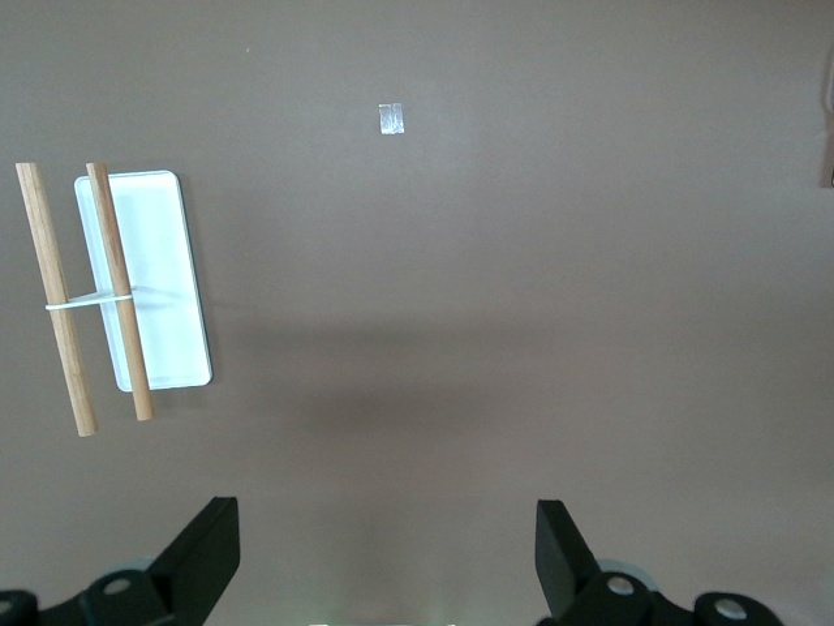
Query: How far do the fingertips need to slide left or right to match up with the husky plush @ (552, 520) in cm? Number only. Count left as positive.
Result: not in the image
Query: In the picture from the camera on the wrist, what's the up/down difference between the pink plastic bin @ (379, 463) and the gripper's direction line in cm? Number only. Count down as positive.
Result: not in this picture
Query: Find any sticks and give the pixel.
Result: (61, 314)
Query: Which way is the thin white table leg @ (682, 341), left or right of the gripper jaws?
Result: not found
